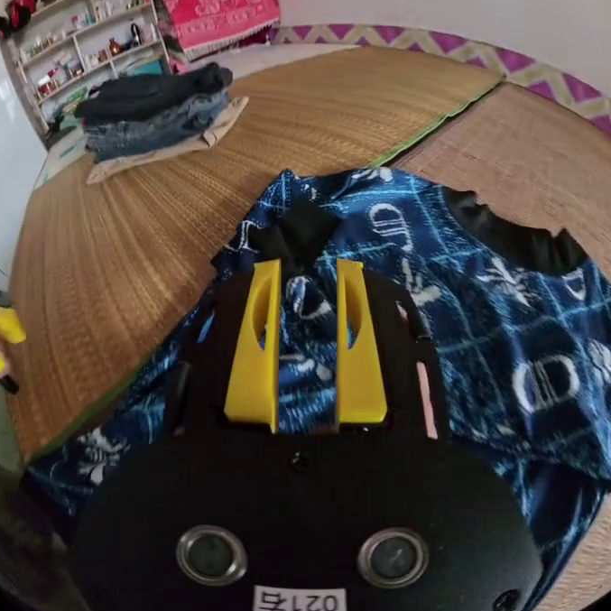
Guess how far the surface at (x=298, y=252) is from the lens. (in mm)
about 345mm
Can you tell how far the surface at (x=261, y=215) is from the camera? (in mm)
about 377mm
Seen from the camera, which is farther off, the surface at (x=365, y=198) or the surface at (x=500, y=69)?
the surface at (x=500, y=69)
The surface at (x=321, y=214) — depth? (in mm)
about 369mm
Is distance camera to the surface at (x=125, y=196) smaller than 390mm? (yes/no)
no
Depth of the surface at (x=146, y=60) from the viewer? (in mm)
about 1290mm
